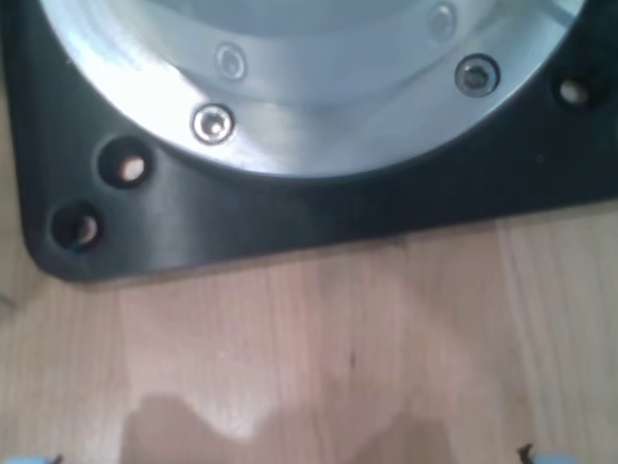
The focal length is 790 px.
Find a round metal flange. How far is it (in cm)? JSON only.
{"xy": [332, 49], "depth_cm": 10.9}
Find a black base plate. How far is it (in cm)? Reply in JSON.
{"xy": [542, 154], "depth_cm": 16.1}
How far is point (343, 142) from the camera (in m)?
0.152
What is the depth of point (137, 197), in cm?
17.2
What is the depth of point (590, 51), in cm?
15.1
